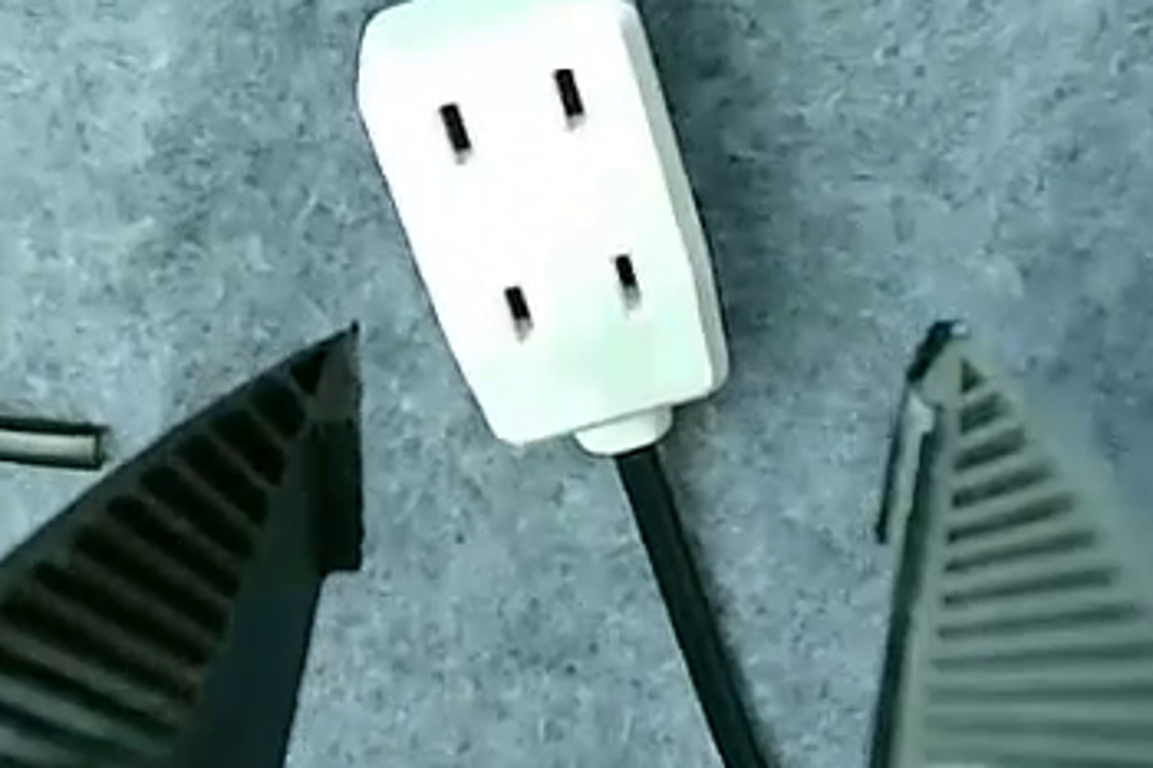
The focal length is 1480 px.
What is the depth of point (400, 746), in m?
0.20
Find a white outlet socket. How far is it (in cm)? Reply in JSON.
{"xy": [541, 192], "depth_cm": 15.1}
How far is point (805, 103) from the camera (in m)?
0.17
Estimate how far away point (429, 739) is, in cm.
20.2
